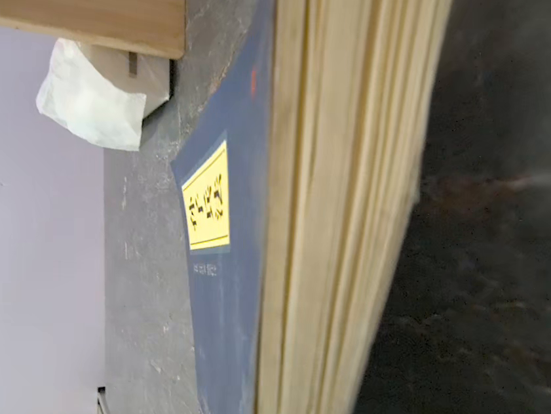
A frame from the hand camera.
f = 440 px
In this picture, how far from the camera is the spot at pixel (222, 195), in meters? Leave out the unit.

0.173

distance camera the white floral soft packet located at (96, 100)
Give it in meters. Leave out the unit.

0.297

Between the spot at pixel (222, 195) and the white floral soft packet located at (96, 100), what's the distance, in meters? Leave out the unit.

0.168

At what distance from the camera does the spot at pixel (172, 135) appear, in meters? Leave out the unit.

0.313

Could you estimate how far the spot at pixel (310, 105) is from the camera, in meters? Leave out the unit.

0.062

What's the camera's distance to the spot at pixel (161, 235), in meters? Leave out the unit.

0.338

